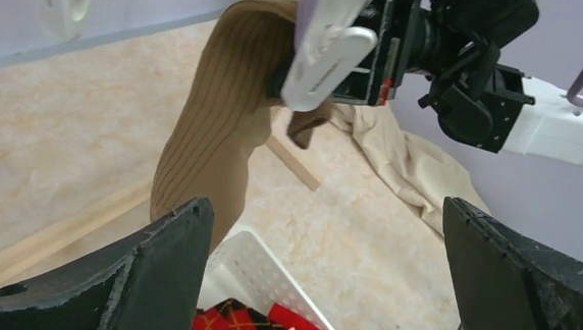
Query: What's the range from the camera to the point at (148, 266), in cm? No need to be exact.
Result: 10 cm
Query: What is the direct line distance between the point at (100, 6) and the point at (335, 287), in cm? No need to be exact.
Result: 55 cm
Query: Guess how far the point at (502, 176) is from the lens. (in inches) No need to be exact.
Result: 33 in
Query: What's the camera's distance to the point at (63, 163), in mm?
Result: 556 mm
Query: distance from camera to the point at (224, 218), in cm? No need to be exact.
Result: 30 cm
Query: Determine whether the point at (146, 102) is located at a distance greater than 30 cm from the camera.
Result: yes
